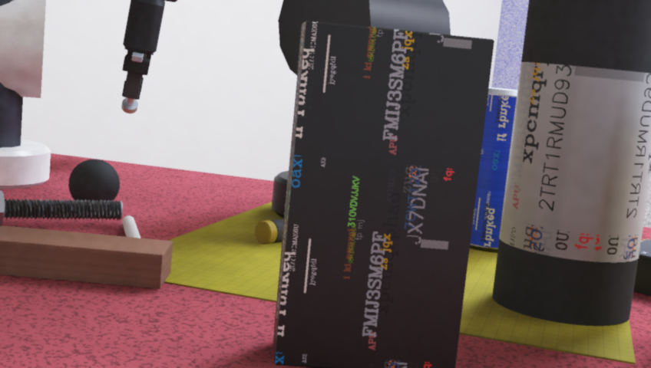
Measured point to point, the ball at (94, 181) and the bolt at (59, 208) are 7 cm apart.
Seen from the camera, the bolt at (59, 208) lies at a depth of 69 cm.
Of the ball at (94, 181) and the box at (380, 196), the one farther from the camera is the ball.
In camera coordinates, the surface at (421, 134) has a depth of 42 cm.
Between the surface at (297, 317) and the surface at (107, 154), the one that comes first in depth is the surface at (297, 317).
